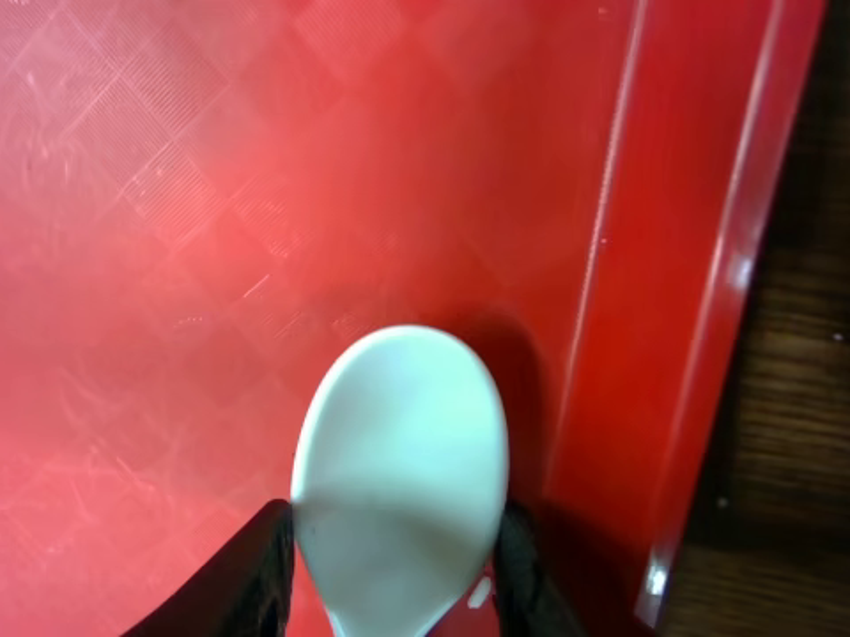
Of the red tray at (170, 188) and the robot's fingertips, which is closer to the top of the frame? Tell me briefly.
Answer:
The red tray at (170, 188) is nearer the top of the frame than the robot's fingertips.
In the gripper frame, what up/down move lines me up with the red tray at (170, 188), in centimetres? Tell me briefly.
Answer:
You'd move 5.2 centimeters up.
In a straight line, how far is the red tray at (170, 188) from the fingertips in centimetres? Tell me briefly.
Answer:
6.6 centimeters.
